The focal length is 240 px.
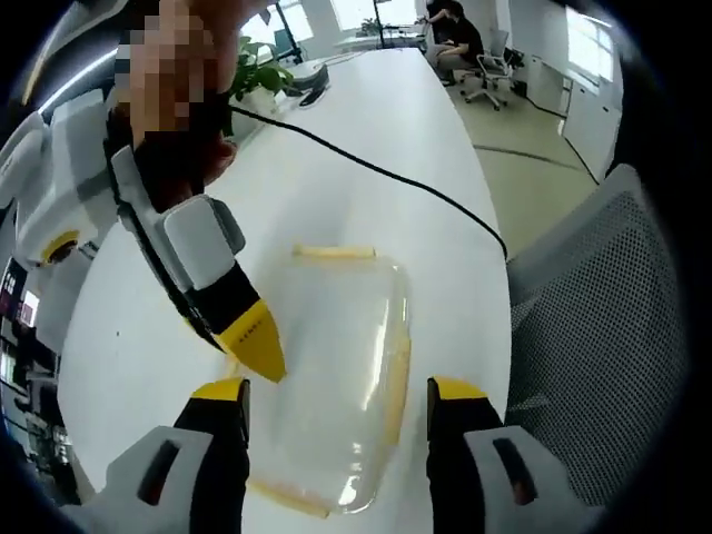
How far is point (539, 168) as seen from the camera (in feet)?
4.162

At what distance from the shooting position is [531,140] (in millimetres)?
1431

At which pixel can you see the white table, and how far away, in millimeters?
(367, 145), 361 millimeters

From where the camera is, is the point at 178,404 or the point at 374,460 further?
the point at 178,404

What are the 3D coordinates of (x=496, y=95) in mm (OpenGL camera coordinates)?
(1792, 2141, -1844)

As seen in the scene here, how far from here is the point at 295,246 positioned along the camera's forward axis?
27.9 cm

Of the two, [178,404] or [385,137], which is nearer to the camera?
[178,404]

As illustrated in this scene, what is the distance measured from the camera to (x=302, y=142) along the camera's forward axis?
413 millimetres

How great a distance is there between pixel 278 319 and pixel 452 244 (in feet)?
0.663

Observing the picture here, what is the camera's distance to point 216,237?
0.073m

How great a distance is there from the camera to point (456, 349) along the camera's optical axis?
0.186 meters

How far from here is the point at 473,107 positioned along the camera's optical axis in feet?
5.983

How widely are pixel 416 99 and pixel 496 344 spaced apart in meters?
0.546

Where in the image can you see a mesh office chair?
(606, 300)

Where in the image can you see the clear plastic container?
[334, 356]

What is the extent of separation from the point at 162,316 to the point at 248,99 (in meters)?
0.523

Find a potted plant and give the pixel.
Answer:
[258, 76]

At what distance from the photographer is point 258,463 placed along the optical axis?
0.520ft

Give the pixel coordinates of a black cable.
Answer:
[378, 169]

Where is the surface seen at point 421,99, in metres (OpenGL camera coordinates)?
(0.170, 0.409, -0.438)

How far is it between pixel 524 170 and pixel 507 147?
313 millimetres

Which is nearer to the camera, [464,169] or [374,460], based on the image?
[374,460]
